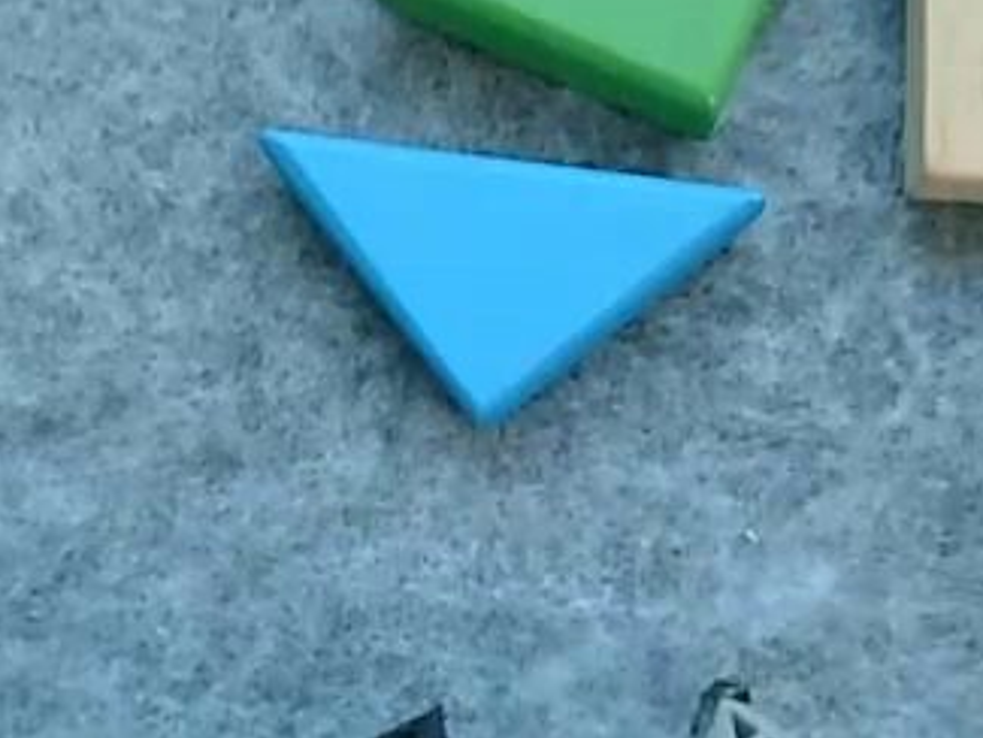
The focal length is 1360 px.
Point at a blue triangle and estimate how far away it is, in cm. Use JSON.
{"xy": [506, 249], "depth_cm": 12.2}
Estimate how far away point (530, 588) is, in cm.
12.8
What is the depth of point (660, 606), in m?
0.128
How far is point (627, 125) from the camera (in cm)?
13.0
